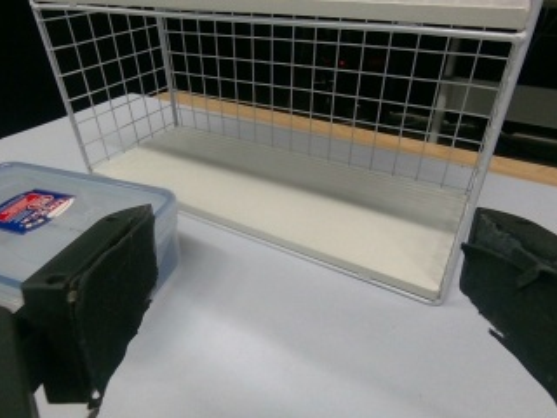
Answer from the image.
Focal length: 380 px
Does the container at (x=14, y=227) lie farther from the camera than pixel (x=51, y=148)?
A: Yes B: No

B

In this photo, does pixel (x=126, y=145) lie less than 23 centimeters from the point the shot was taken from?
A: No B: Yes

A

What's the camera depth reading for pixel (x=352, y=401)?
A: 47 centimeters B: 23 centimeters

B

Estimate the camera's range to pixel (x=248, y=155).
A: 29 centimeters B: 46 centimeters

B

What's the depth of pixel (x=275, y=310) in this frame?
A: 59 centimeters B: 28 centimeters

B

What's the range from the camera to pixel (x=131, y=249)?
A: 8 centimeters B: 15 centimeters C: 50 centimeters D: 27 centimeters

A

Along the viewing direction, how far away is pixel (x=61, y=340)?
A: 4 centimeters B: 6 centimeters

B

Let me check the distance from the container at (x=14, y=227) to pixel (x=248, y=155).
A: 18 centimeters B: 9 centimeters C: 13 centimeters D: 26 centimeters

D

